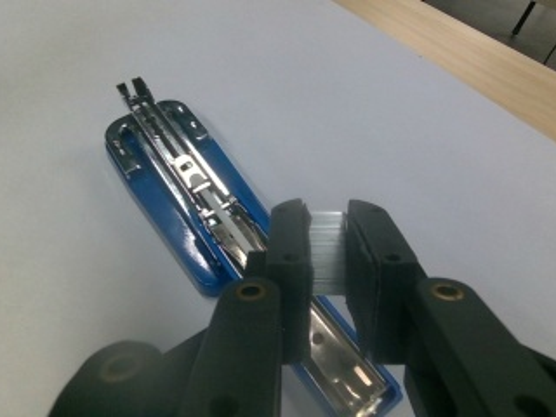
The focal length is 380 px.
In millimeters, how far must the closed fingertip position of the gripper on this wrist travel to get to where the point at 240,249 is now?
58

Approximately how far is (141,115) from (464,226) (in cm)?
18.8

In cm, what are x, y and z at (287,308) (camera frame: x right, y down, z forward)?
(0.2, 2.0, 7.6)

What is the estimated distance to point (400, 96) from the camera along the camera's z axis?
26.2 centimetres

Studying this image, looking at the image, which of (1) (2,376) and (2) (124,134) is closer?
(1) (2,376)

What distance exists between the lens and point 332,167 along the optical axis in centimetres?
22.8

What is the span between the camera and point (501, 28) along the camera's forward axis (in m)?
1.449

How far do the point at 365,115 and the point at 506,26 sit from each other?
1.615 m

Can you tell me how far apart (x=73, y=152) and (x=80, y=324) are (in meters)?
0.118

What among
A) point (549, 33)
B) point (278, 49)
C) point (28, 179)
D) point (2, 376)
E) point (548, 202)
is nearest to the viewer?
point (2, 376)

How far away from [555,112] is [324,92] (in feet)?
0.590

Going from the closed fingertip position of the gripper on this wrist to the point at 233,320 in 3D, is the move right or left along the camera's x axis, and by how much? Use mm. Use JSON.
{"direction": "left", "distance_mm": 20}

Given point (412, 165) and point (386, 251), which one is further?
point (412, 165)

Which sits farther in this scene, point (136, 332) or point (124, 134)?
point (124, 134)

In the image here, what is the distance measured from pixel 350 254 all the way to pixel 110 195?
0.572 feet

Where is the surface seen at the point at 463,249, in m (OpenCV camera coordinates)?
(0.096, 0.021, 0.192)

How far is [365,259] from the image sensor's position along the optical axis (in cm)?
8.0

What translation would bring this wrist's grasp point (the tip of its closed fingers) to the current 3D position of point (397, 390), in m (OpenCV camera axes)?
(0.027, 0.054, 0.012)

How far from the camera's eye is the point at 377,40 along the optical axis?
301mm

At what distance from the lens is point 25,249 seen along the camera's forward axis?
0.205m

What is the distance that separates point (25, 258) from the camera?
202 mm

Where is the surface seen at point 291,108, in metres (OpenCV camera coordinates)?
(0.009, -0.069, 0.260)

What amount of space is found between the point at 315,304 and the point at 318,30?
0.253 m

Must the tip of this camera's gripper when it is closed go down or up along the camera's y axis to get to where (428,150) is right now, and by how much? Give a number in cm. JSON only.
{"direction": "up", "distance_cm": 4.3}

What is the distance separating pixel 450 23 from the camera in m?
0.354

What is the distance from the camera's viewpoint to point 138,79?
220 mm

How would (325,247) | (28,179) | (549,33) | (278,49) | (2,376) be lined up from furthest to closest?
(549,33)
(278,49)
(28,179)
(2,376)
(325,247)
